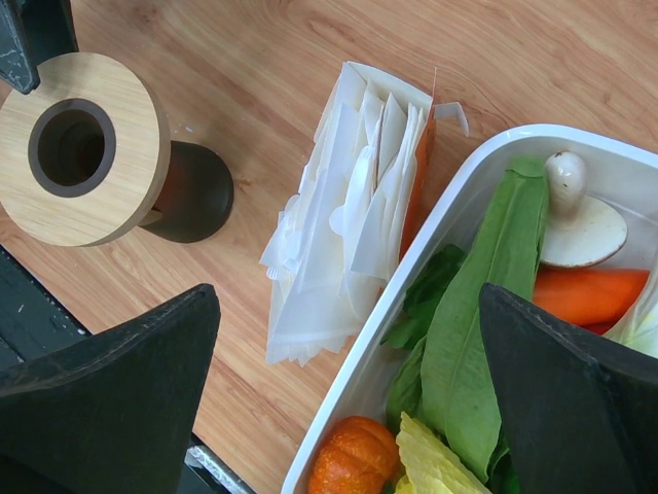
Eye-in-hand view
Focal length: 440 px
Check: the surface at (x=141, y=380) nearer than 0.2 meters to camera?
Yep.
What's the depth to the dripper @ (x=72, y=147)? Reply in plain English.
The camera depth at the dripper @ (x=72, y=147) is 0.290 meters.
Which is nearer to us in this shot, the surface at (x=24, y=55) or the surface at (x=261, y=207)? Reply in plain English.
Between the surface at (x=261, y=207) and the surface at (x=24, y=55), the nearer to the camera turns out to be the surface at (x=24, y=55).
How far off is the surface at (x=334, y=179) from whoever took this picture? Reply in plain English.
The photo places the surface at (x=334, y=179) at a depth of 0.274 meters.
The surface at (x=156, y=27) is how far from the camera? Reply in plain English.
The camera depth at the surface at (x=156, y=27) is 0.432 meters.
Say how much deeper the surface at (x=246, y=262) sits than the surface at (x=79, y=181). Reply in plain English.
From the viewpoint, the surface at (x=246, y=262) is farther than the surface at (x=79, y=181) by approximately 0.119 meters.
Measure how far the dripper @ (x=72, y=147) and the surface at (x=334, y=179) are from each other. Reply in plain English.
From the dripper @ (x=72, y=147) to the surface at (x=334, y=179) it is 0.171 meters.
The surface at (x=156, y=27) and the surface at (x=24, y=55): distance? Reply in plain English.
The surface at (x=156, y=27) and the surface at (x=24, y=55) sit about 0.208 meters from each other.
